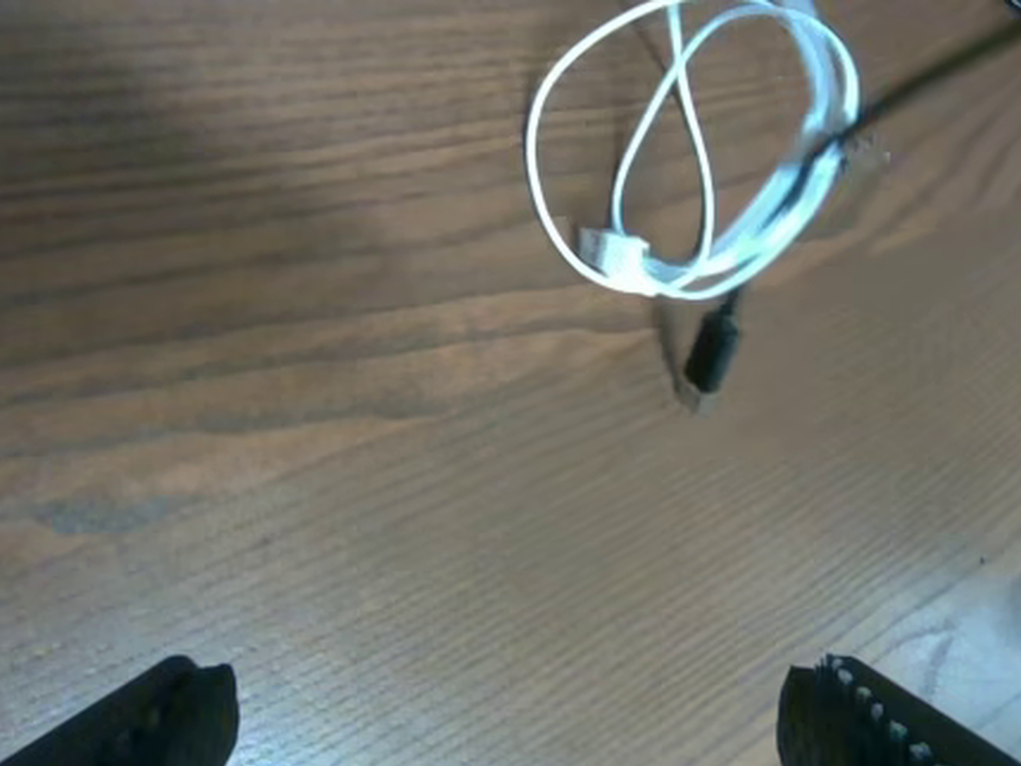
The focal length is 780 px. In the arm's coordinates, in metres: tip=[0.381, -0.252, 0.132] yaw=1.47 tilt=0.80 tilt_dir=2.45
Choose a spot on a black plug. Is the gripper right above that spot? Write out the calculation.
Black plug: at (717, 336)
Where the gripper would land: (260, 625)
Offset right in the picture: about 0.163 m
Offset up in the picture: about 0.106 m
Picture right, in the arm's axes = (cos(yaw), sin(yaw)) = (cos(1.47), sin(1.47)) = (0.101, 0.995)
Picture up, in the arm's axes = (-sin(yaw), cos(yaw)) = (-0.995, 0.101)
Move = offset right * picture right + offset up * picture up = 0.163 * (0.101, 0.995) + 0.106 * (-0.995, 0.101) = (-0.089, 0.173) m
Goal = tip + move = (0.381, -0.252) + (-0.089, 0.173) = (0.292, -0.079) m
Length of the move = sqrt((-0.089)^2 + 0.173^2) = 0.195 m
Lined up (within 0.02 m)? 0.195 >= 0.02, so no
